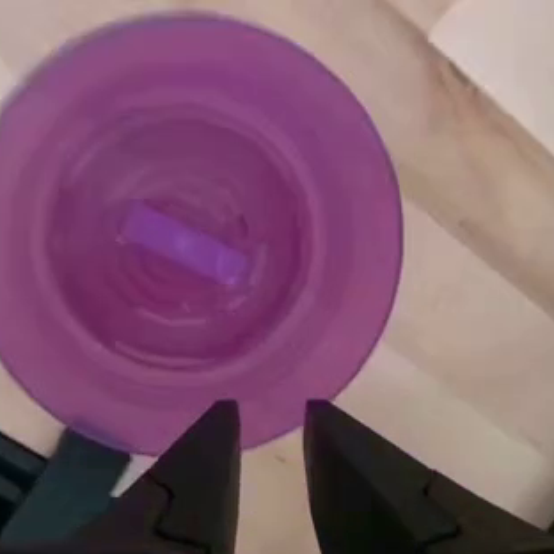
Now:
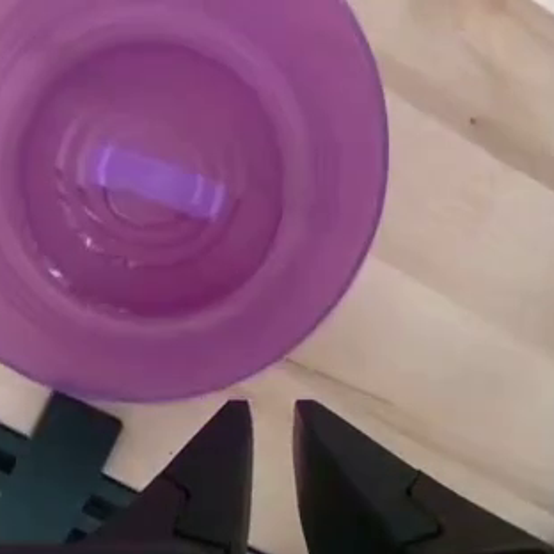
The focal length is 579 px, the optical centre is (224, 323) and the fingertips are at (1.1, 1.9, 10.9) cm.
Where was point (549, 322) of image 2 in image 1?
[495, 393]
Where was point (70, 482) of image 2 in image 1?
[79, 502]
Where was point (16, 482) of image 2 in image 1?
[32, 499]
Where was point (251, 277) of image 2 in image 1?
[257, 340]
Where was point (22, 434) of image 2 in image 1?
[42, 457]
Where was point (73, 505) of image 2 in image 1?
[80, 521]
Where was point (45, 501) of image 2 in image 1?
[55, 517]
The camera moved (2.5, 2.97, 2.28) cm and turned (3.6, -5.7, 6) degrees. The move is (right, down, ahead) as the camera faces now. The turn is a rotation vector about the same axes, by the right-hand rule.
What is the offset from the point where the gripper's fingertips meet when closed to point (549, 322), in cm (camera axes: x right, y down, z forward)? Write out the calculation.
Match in image 1: (495, 393)
Lens distortion: small
Corrected for the turn = (495, 393) rotated by (-3.6, 5.7, -6) degrees = (580, 401)
Parallax in y = 401 - 322 = 79 px
Pixels from centre = 401 - 323 = 78 px
Depth = (focal length * move down - pixels from centre * move ahead) / parallax = (579 * 2.97 - 78 * 2.28) / 79 = (1719.63 - 177.84) / 79 = 1541.79 / 79 = 19.5 cm
Right of the camera ~ 11.1 cm
Down from the camera ~ 0.0 cm
From the fingertips = (right, down, depth) - fingertips = (11.1, 0.0, 19.5) - (1.1, 1.9, 10.9) = (10.0, -1.9, 8.6) cm
Would closing now pinch that exact spot? no
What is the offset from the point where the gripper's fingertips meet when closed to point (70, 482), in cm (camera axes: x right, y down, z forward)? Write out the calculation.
Match in image 1: (79, 502)
Lens distortion: small
Corrected for the turn = (79, 502) rotated by (-3.6, 5.7, -6) degrees = (158, 550)
Parallax in x = 158 - 70 = 88 px
Pixels from centre = 158 - 224 = -66 px
Depth = (focal length * move right - pixels from centre * move ahead) / parallax = (579 * 2.5 - (-66) * 2.28) / 88 = (1447.5 - (-150.48)) / 88 = 1597.98 / 88 = 18.2 cm
Right of the camera = (x - centre x) * depth / focal length = (70 - 224) * 18.2 / 579 = -4.8 cm
Down from the camera = (y - centre y) * depth / focal length = (482 - 323) * 18.2 / 579 = 5.0 cm
From the fingertips = (right, down, depth) - fingertips = (-4.8, 5.0, 18.2) - (1.1, 1.9, 10.9) = (-5.9, 3.1, 7.3) cm
Would closing now pinch that exact spot? no
